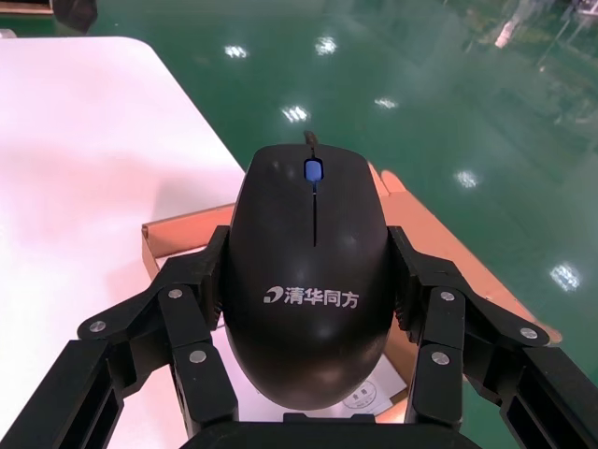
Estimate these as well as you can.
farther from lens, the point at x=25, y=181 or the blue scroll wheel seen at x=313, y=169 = the point at x=25, y=181
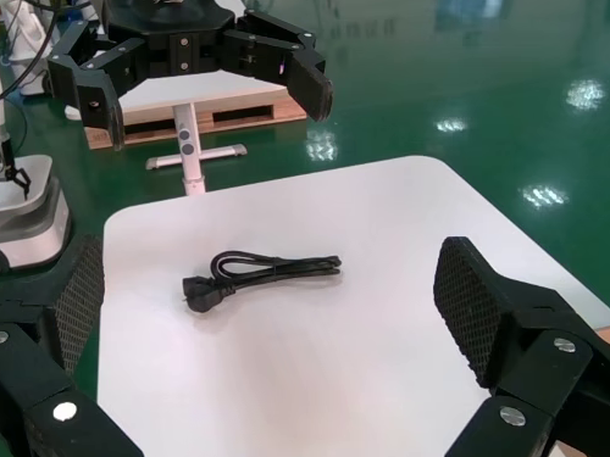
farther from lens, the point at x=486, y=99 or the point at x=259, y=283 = the point at x=486, y=99
